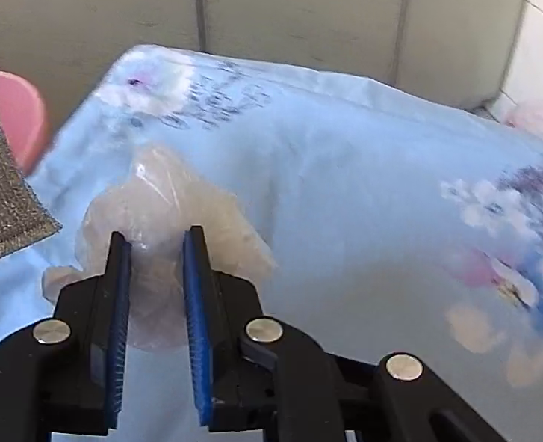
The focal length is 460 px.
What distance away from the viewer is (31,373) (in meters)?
0.062

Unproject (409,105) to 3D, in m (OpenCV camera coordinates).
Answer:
(0.111, -0.083, 0.342)

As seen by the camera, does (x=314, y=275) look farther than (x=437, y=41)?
No

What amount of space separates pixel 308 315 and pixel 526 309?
5.40 inches

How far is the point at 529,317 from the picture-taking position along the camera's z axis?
24.5 centimetres

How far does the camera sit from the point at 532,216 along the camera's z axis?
289 millimetres

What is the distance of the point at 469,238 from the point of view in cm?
28.1

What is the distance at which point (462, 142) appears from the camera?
1.054 feet

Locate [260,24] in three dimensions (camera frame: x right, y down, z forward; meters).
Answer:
(-0.010, -0.323, 0.718)

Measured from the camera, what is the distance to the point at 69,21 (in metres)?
0.602

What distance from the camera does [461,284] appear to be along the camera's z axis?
0.261 m

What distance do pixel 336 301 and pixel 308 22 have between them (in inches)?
24.51

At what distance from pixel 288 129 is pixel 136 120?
0.379 feet

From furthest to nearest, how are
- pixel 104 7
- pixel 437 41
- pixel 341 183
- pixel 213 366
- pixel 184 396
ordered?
1. pixel 437 41
2. pixel 104 7
3. pixel 341 183
4. pixel 184 396
5. pixel 213 366

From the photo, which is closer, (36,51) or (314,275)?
(314,275)

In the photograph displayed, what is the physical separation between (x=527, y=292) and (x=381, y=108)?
0.174 m

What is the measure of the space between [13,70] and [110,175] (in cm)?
49.7

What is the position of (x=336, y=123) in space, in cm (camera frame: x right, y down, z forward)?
(4.9, -6.9, 33.3)

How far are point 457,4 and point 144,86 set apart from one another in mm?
749

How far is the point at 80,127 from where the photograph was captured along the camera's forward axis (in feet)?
1.047

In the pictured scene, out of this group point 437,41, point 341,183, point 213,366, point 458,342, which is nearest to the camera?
point 213,366

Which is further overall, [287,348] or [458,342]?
[458,342]

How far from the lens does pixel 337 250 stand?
273 millimetres
